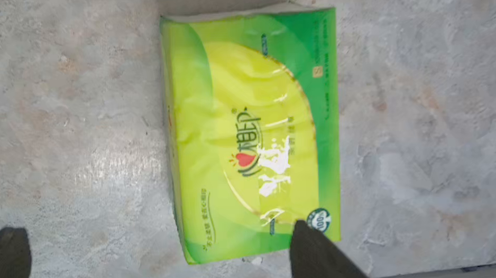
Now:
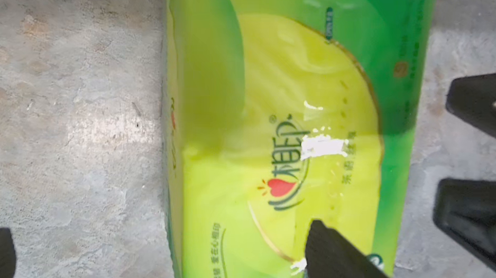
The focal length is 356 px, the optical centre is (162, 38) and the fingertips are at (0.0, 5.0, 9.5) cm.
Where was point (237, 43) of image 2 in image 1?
[205, 63]
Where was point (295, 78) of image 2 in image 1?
[245, 83]
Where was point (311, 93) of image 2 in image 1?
[257, 91]
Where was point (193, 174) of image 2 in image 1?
[184, 155]
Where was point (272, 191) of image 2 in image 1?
[239, 162]
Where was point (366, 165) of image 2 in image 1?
[305, 141]
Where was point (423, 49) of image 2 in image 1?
[333, 57]
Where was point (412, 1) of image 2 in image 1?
[318, 26]
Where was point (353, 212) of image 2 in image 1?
[300, 175]
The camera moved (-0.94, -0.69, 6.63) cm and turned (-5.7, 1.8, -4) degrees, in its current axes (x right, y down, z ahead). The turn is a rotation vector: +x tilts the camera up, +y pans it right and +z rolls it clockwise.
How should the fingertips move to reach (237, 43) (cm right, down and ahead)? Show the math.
In image 1: (205, 63)
Lens distortion: small
Without the rotation = (205, 63) rotated by (5.7, -1.8, 4) degrees = (193, 30)
Parallax in x = 193 − 237 = -44 px
Pixels from centre = 193 − 162 = 31 px
Depth = (focal length × move right − pixels from centre × move ahead) / parallax = (356 × (-0.94) − 31 × 6.63) / (-44) = (-334.64 − 205.53) / (-44) = -540.17 / (-44) = 12.3 cm
Right of the camera = (x − centre x) × depth / focal length = (237 − 162) × 12.3 / 356 = 2.6 cm
Down from the camera = (y − centre y) × depth / focal length = (43 − 38) × 12.3 / 356 = 0.2 cm
Offset = (right, down, depth) − fingertips = (2.6, 0.2, 12.3) − (0.0, 5.0, 9.5) = (2.6, -4.8, 2.8) cm
Would the fingertips close on that exact spot? no
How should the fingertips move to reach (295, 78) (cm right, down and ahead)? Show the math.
In image 1: (245, 83)
Lens distortion: small
Without the rotation = (245, 83) rotated by (5.7, -1.8, 4) degrees = (231, 52)
Parallax in x = 231 − 295 = -64 px
Pixels from centre = 231 − 162 = 69 px
Depth = (focal length × move right − pixels from centre × move ahead) / parallax = (356 × (-0.94) − 69 × 6.63) / (-64) = (-334.64 − 457.47) / (-64) = -792.11 / (-64) = 12.4 cm
Right of the camera = (x − centre x) × depth / focal length = (295 − 162) × 12.4 / 356 = 4.6 cm
Down from the camera = (y − centre y) × depth / focal length = (78 − 38) × 12.4 / 356 = 1.4 cm
Offset = (right, down, depth) − fingertips = (4.6, 1.4, 12.4) − (0.0, 5.0, 9.5) = (4.6, -3.6, 2.9) cm
Would the fingertips close on that exact spot? no
